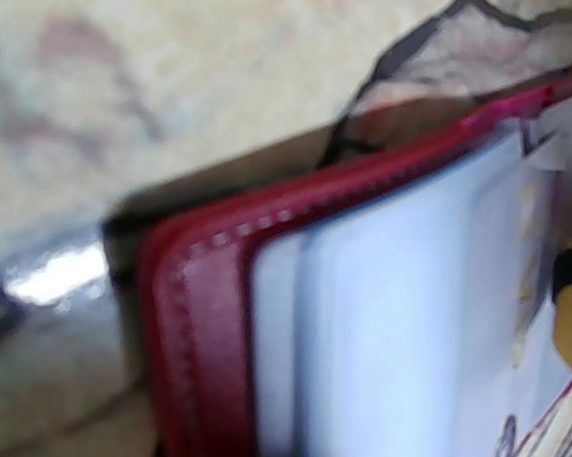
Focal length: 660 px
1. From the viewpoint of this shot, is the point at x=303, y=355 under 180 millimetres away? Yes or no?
Yes
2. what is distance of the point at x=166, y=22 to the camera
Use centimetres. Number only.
6.4
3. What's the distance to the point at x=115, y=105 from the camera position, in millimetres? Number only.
62
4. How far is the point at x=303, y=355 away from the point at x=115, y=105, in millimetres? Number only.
38
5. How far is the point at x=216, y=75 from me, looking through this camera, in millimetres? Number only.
70
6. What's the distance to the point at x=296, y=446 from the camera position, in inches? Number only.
3.4
